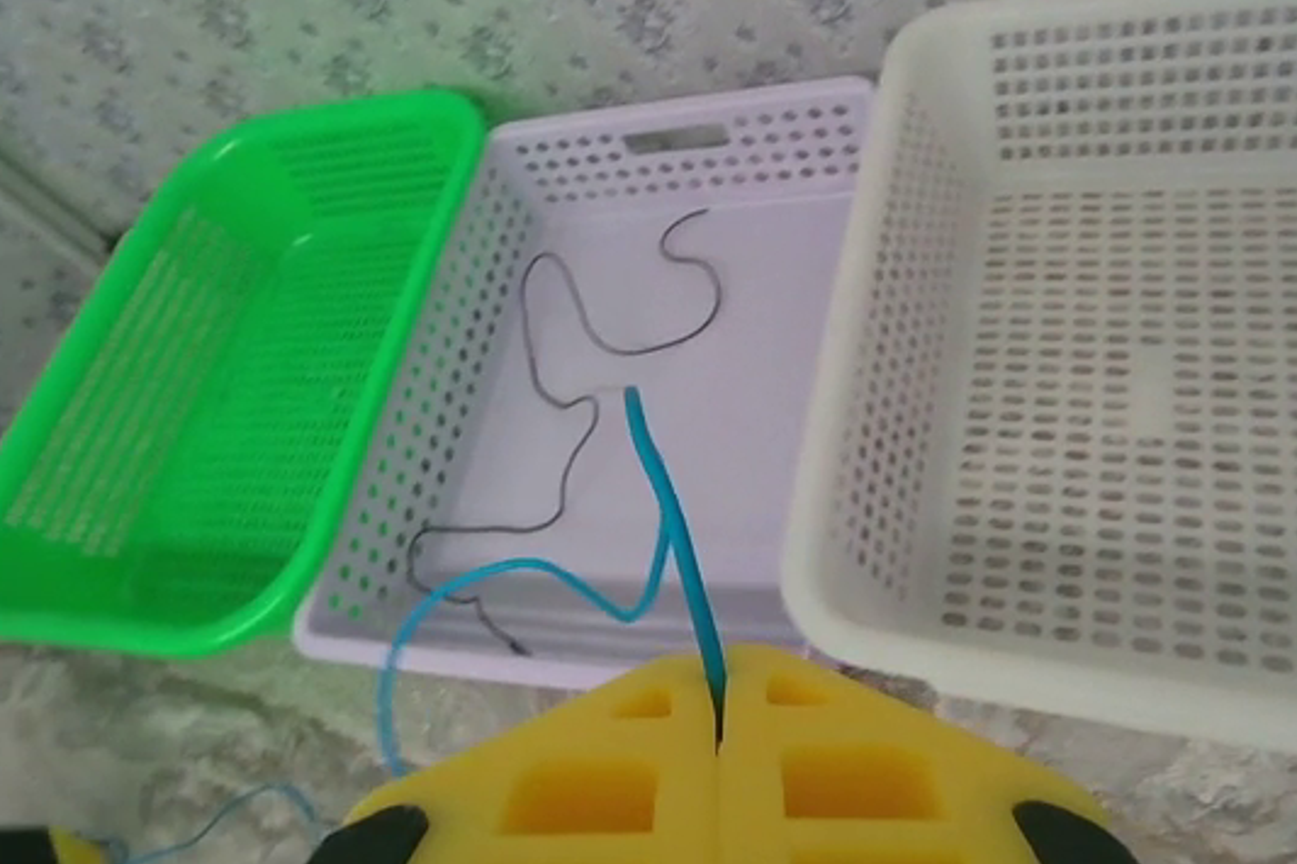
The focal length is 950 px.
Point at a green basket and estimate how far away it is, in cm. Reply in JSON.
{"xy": [159, 497], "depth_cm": 62.7}
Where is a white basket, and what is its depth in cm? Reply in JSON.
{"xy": [1144, 461], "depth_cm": 43.7}
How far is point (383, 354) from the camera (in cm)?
50.6
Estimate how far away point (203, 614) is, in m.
0.566
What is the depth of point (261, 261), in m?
0.720
